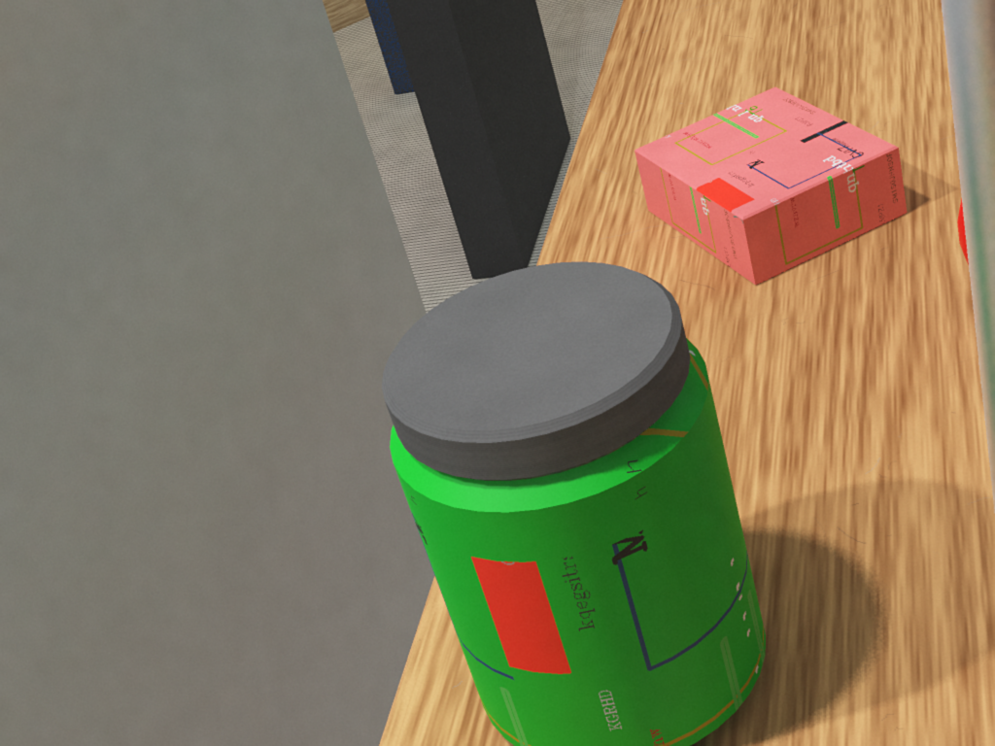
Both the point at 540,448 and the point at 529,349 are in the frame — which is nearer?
the point at 540,448

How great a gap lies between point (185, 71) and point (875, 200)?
54.5 centimetres

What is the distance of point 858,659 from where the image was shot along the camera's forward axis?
423 mm

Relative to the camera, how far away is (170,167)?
0.966 metres

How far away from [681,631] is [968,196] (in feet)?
0.415

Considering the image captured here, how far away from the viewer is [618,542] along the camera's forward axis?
36.5cm

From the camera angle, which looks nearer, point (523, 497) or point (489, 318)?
point (523, 497)

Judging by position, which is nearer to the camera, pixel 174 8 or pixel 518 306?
pixel 518 306

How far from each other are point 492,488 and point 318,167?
855 mm

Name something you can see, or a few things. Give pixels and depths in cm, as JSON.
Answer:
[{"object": "box", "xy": [771, 183], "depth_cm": 59.1}]

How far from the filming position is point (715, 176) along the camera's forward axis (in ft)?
1.991

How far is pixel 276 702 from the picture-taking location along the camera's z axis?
103.3 cm

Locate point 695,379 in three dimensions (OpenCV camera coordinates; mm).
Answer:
(48, 2, 379)

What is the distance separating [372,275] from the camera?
1.270 meters

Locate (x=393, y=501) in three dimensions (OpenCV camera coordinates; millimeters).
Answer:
(-85, 105, 1265)

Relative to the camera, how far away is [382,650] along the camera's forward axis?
3.984 ft

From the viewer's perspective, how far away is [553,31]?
3.383 meters

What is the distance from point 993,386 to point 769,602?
0.107m
